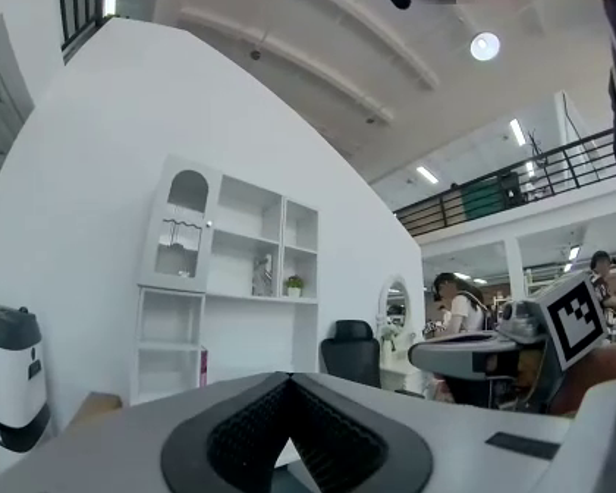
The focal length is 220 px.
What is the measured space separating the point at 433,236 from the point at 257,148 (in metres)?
4.436

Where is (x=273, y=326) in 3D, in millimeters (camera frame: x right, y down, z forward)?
(-235, 556, 1460)

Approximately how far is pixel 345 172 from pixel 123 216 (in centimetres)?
209.0

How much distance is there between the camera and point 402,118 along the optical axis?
18.684 ft

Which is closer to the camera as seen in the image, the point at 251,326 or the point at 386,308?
the point at 251,326

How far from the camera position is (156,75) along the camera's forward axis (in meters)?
1.357

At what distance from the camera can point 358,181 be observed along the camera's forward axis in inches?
97.51

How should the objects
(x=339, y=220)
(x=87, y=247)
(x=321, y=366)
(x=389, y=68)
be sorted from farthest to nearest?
(x=389, y=68)
(x=339, y=220)
(x=321, y=366)
(x=87, y=247)

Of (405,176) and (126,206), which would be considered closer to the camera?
(126,206)

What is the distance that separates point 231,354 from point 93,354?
81.2 centimetres

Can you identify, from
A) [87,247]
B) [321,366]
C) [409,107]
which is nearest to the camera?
[87,247]

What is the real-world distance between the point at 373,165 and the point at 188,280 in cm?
657.8

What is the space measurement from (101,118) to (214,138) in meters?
0.858

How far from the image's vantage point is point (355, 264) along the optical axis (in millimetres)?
2092

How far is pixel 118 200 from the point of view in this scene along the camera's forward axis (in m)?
1.058

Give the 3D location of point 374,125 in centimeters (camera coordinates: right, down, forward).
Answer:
(200.0, -358.1, 607.3)

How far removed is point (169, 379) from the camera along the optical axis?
0.965 m

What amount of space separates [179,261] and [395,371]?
5.784 feet

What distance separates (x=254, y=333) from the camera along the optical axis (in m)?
1.366

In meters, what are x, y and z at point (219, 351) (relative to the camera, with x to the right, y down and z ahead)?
(-0.538, 0.643, 1.201)

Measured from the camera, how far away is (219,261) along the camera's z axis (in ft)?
4.334

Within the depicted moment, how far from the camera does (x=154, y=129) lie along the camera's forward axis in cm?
127.6

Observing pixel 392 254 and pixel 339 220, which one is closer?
pixel 339 220
